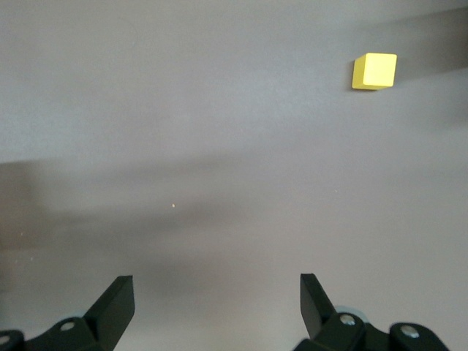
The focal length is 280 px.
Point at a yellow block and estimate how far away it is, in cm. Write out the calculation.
Position in the image: (374, 69)
Opposite edges: (354, 70), (394, 72)
Apparent size = √((394 − 354)² + (72 − 70)²) = 40 px
True size ≈ 6.2 cm
Depth = focal length × true size / apparent size = 280 × 6.2 / 40 = 43.4 cm
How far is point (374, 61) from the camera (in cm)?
44.7
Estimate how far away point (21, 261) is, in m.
0.565
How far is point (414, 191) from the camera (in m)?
0.532
